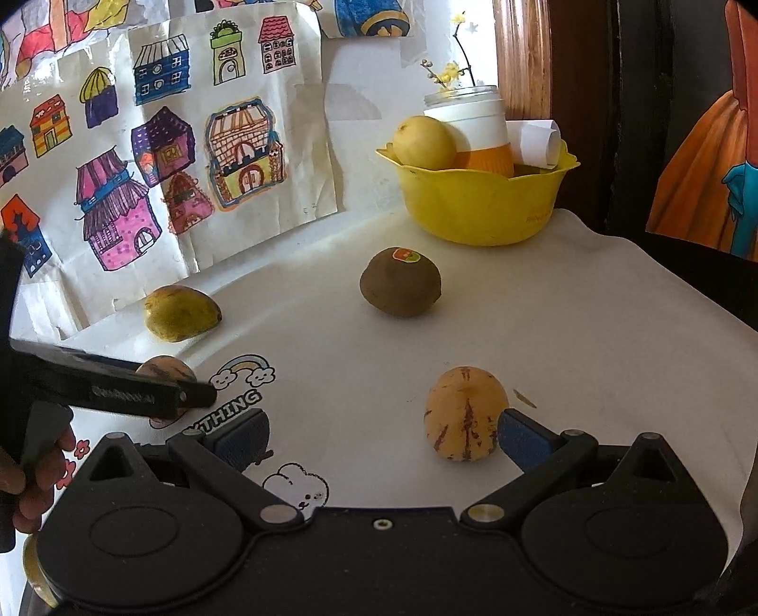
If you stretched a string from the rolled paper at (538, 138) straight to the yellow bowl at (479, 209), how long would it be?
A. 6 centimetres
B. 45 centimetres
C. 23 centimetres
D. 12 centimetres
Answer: D
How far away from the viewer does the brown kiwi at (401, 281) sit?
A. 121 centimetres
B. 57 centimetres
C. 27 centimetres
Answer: C
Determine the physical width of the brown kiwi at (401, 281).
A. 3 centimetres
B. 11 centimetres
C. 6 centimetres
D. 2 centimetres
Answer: C
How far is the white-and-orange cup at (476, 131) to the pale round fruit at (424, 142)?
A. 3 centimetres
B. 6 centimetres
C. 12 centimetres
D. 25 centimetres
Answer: B
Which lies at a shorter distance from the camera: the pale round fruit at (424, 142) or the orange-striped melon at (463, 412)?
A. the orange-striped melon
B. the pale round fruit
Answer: A
